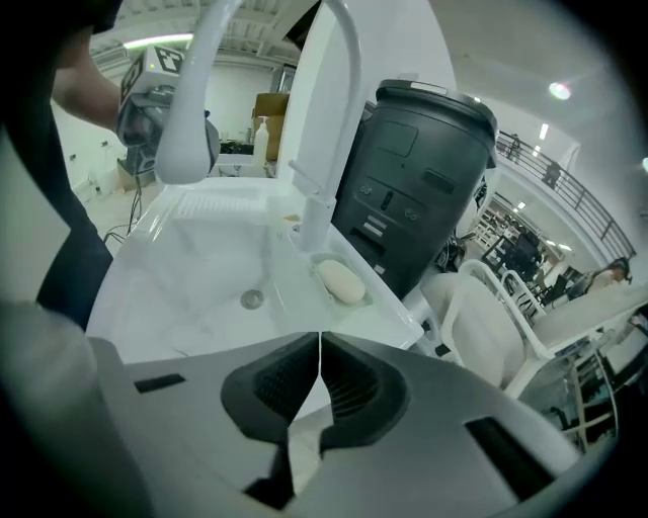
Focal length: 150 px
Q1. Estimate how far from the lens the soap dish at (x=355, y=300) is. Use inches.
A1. The depth is 9 inches.

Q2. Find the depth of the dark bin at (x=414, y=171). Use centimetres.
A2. Around 49 centimetres.

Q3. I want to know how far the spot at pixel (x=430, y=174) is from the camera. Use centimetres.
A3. It's roughly 45 centimetres from the lens.

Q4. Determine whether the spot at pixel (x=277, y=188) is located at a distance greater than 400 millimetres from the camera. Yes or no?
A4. Yes.

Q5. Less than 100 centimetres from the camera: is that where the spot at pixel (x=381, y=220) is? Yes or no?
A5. Yes.

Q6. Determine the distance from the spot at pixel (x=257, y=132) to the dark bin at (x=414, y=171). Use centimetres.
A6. The distance is about 82 centimetres.

